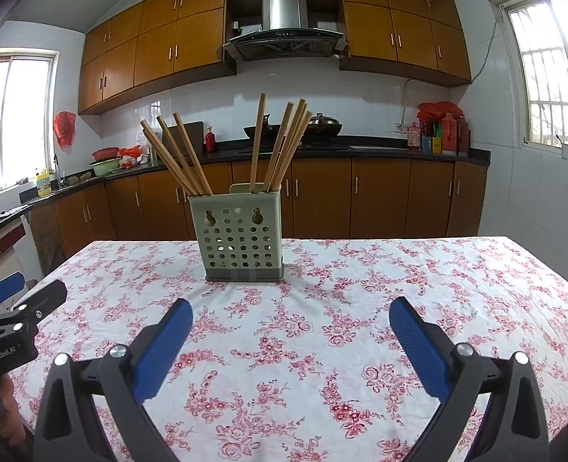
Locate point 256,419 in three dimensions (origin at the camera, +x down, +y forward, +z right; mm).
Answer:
(162, 157, -26)

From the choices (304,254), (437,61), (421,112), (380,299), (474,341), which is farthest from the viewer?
(421,112)

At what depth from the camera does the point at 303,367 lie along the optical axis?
8.36 inches

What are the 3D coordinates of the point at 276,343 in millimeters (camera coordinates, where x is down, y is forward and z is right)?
(126, 246, -9)

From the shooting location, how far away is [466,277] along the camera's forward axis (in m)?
0.326

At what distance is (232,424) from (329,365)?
11.3 centimetres

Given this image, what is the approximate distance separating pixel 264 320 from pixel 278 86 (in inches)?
76.67

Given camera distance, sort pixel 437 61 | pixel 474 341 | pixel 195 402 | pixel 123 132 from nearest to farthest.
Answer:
pixel 195 402
pixel 474 341
pixel 437 61
pixel 123 132

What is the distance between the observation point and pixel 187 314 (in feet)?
0.355

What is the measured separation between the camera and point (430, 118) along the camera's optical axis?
1565mm

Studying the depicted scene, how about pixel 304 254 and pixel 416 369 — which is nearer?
pixel 416 369

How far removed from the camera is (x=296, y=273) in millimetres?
386

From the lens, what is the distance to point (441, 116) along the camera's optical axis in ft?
4.783

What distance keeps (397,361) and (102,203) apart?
2060mm

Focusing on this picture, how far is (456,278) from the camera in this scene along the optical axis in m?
0.328

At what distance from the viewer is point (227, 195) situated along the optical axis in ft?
1.027

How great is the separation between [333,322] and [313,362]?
69 millimetres

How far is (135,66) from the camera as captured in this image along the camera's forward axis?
133.2 cm

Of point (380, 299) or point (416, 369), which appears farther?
point (380, 299)

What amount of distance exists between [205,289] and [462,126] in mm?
2100

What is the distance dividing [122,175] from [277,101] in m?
1.376

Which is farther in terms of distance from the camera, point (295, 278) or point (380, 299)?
point (295, 278)

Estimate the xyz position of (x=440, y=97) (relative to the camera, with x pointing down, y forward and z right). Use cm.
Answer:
(-126.1, 161.0, 144.3)
